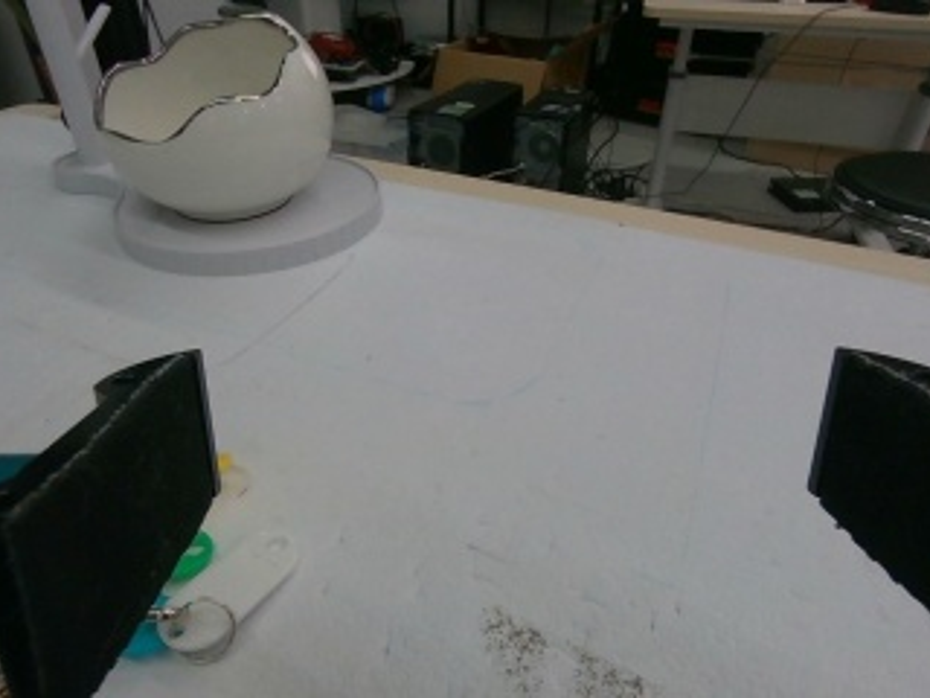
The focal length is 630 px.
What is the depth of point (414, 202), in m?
0.432
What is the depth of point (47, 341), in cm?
30.0
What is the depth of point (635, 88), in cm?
253.7
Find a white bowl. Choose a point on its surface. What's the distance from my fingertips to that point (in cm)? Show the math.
Where the fingertips would meet: pixel (494, 385), depth ≈ 11.2 cm
White bowl: pixel (210, 111), depth ≈ 31.4 cm
Ahead = object depth - fingertip depth = 31.4 - 11.2 = 20.2 cm
Right of the fingertips ≈ -12.5 cm
Down from the fingertips ≈ -12.4 cm
Total distance = √(ahead² + right² + down²) = √(20.2² + (-12.5)² + (-12.4)²) = 26.8 cm
